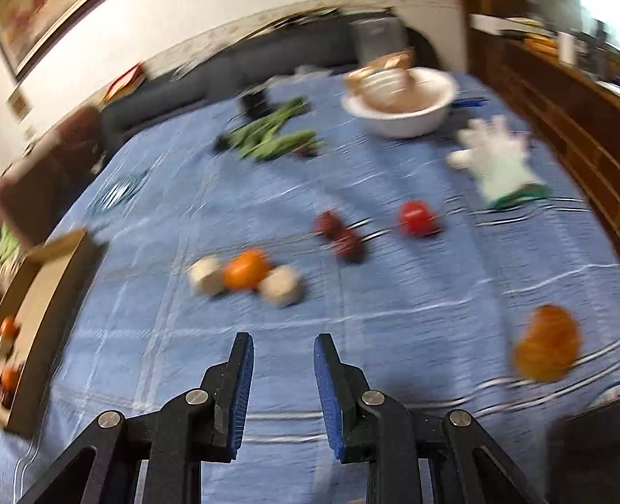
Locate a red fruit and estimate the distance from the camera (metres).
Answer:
(416, 217), 0.224 metres

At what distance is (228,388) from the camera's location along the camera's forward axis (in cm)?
7.8

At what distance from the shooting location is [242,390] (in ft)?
0.272

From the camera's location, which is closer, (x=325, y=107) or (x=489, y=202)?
(x=489, y=202)

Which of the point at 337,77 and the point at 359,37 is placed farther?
the point at 337,77

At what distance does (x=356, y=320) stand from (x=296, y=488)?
119 millimetres

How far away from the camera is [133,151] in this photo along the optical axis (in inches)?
23.57

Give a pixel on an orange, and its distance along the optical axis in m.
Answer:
(245, 270), 0.221 m

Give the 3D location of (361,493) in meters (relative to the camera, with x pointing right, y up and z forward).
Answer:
(0.033, -0.131, 0.118)

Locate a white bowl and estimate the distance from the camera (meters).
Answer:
[402,101], 0.317 meters

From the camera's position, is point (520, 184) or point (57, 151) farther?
point (57, 151)

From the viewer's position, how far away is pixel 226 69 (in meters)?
1.141

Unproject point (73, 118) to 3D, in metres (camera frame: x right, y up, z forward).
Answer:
(-1.482, 0.893, 1.270)

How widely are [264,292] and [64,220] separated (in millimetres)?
540

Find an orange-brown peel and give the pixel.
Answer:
(547, 341)

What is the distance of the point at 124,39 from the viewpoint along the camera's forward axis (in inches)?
45.10

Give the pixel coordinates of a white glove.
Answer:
[497,160]

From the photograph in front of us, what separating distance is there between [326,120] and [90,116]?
6.117ft

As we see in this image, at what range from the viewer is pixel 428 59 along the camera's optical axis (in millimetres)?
1012

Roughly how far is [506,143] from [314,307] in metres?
0.289

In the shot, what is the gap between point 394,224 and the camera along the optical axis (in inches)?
9.86

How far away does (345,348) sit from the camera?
0.186m

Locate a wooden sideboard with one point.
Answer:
[595,136]
